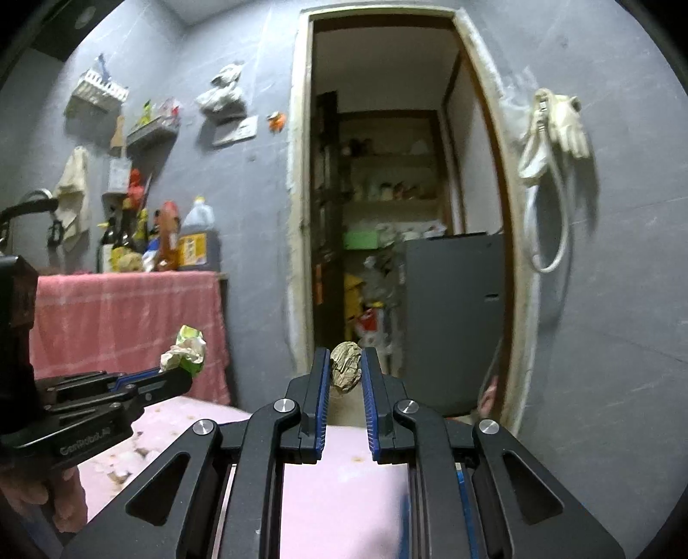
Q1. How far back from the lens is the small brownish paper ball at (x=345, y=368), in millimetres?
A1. 118 millimetres

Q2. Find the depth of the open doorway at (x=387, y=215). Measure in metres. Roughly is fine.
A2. 1.98 metres

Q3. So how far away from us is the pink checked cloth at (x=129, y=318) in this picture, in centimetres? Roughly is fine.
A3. 39 centimetres

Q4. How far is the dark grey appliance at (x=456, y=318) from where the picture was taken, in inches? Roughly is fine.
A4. 42 inches

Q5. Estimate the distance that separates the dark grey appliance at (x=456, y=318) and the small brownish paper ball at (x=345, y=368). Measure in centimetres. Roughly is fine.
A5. 107 centimetres

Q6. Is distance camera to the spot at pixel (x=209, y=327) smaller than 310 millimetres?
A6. No

